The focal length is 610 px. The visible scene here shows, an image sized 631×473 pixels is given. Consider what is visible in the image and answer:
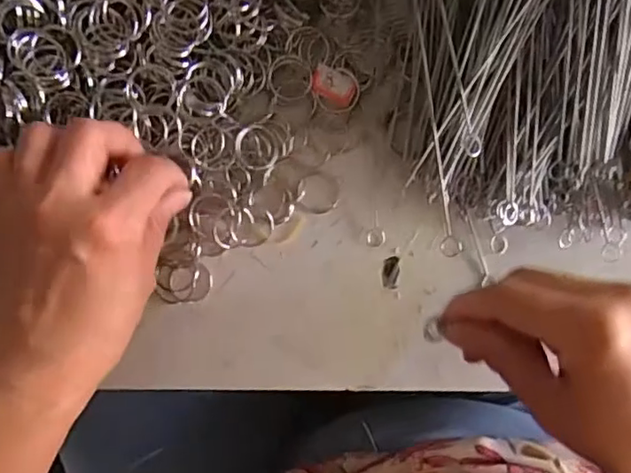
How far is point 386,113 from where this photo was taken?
13.60 inches

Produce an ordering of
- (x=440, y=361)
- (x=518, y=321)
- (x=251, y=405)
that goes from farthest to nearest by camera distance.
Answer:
(x=251, y=405), (x=440, y=361), (x=518, y=321)

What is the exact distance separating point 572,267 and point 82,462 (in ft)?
1.217

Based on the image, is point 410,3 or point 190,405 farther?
point 190,405

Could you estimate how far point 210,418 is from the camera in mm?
437

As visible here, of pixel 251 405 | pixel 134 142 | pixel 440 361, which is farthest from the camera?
pixel 251 405

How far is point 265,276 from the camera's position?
1.135ft

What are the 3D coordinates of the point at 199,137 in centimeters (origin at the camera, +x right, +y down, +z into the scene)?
(-6.3, -5.4, 33.2)

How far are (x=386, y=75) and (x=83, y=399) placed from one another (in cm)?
23.0

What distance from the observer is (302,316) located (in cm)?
34.6

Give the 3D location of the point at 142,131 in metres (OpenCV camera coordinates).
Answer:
(-0.093, -0.056, 0.325)

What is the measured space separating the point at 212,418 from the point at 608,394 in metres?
0.288

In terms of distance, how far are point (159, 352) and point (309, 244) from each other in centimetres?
10.5

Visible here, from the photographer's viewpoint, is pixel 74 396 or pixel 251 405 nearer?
pixel 74 396

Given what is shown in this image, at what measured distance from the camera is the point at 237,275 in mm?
346

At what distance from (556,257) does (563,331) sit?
4.34 inches

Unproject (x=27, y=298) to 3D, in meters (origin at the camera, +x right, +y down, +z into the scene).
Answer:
(-0.125, 0.027, 0.263)

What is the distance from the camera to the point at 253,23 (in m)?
0.323

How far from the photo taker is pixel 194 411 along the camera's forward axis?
1.445ft

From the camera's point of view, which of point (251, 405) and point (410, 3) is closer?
point (410, 3)

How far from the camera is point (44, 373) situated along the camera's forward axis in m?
0.258

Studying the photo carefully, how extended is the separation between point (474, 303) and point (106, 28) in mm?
230

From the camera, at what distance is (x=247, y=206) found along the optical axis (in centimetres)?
34.3
